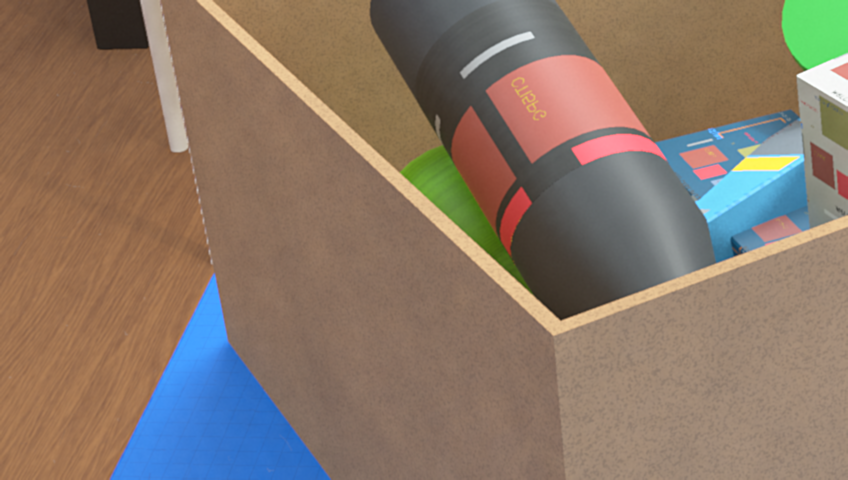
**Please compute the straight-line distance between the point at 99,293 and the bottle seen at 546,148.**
approx. 2.00 m

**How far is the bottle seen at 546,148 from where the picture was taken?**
approx. 0.57 m

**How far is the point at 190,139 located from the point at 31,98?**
approx. 2.47 m

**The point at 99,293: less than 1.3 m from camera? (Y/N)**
N

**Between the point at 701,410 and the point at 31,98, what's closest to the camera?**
the point at 701,410

